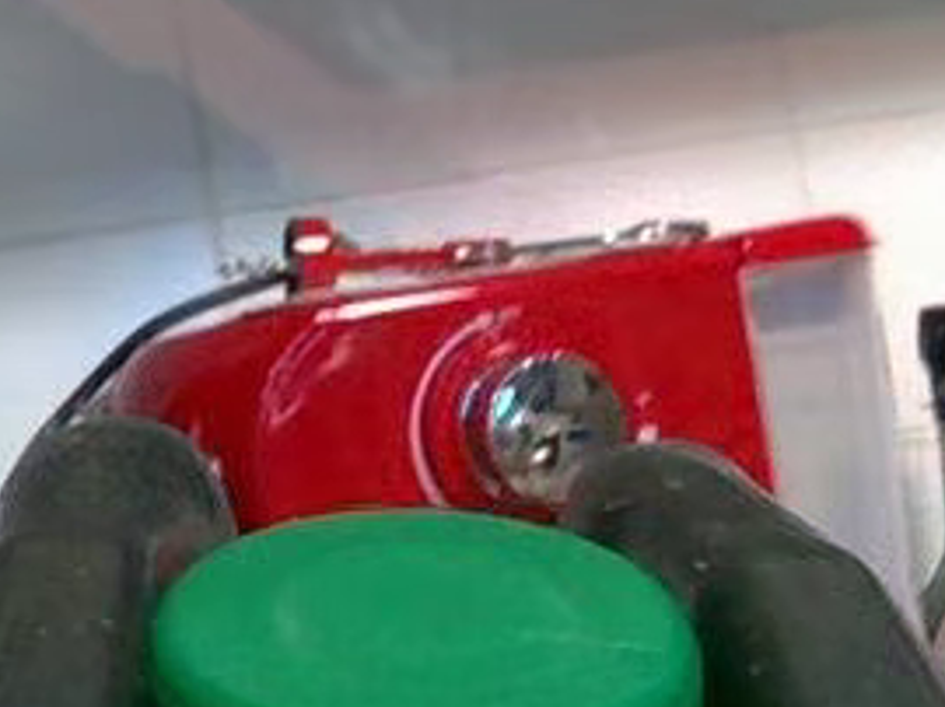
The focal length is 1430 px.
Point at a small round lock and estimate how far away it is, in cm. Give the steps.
Location: (537, 418)
Edges: (483, 478), (592, 369)
Size in the image = √((592 − 483)² + (478 − 369)²) = 154 px
Physical size ≈ 4.7 cm
Depth = focal length × physical size ÷ size in the image = 1430 × 4.7 ÷ 154 = 43.6 cm
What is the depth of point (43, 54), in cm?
65.1
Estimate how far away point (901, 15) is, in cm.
72.7
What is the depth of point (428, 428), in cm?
43.0
